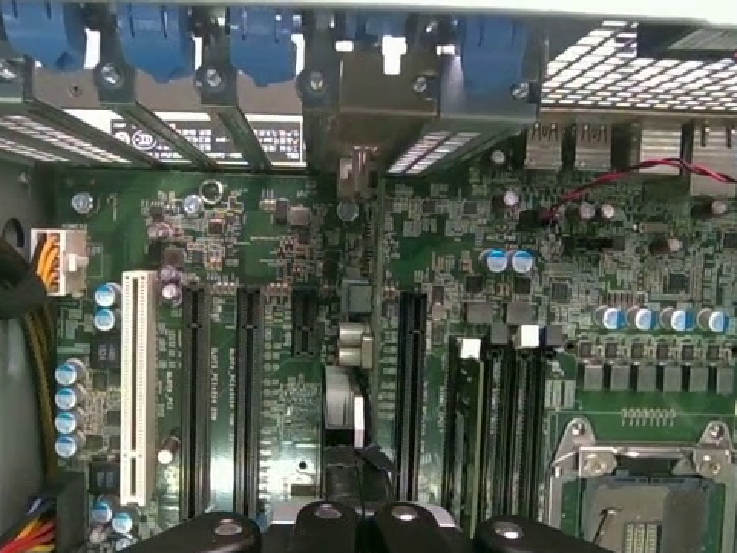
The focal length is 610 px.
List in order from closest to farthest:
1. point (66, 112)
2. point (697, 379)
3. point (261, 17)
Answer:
point (261, 17), point (66, 112), point (697, 379)

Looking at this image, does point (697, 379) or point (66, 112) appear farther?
point (697, 379)

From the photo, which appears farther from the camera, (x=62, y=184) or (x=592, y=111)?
(x=62, y=184)

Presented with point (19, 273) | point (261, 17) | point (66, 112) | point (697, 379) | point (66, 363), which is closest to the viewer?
point (261, 17)

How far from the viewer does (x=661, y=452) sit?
23.9 centimetres

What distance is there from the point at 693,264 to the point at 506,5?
0.649ft

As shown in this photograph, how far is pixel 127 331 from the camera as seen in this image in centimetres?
21.2

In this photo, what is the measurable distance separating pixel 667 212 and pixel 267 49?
189 millimetres

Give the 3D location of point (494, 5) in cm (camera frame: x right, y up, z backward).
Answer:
(1.6, 3.5, -8.0)

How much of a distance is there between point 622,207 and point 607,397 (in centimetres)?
7.4

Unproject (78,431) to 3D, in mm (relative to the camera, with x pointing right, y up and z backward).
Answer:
(-110, -59, -221)

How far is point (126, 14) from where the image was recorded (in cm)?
10.1

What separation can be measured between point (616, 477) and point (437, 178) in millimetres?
136

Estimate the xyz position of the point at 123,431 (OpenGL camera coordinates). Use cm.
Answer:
(-8.9, -5.7, -21.4)

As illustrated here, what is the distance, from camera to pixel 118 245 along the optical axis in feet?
0.728

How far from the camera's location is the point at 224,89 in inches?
4.66

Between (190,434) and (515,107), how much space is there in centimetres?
17.1

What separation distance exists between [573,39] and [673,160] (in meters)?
0.068

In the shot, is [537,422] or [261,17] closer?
[261,17]

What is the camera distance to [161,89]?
119mm

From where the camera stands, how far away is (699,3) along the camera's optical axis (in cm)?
8.3

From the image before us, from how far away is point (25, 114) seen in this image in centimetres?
12.6

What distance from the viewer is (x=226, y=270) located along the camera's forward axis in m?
0.226
